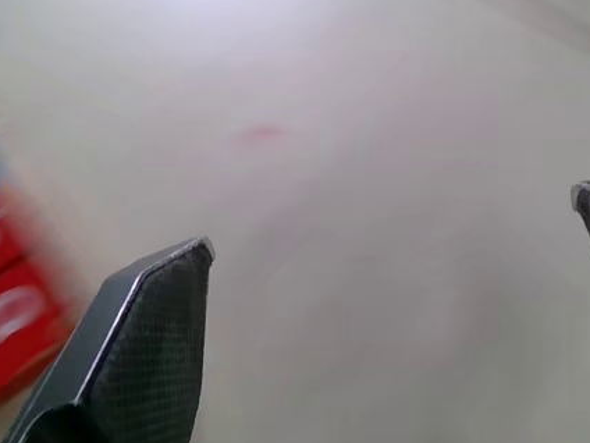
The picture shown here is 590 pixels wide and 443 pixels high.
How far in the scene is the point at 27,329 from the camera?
0.147 meters

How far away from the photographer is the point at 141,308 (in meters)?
0.076

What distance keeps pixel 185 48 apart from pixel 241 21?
2.8cm

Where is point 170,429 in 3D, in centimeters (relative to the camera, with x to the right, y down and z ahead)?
(-1.8, 3.0, 8.0)

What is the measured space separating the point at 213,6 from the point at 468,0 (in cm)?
11.3

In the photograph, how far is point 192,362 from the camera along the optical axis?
0.305 ft

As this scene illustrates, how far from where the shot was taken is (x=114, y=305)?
7.4 centimetres

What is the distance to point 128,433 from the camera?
6.9 cm

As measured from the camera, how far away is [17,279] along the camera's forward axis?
0.513 ft

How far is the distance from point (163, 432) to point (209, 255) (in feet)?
0.127

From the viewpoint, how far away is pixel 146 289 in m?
0.079

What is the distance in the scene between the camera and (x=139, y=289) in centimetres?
7.8

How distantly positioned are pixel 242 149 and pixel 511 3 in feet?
0.451

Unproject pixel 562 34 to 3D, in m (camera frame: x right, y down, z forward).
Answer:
(0.113, -0.079, 0.223)

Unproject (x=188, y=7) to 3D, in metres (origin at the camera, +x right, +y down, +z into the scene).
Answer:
(-0.047, -0.095, 0.242)

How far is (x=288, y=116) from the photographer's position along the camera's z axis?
0.685 ft
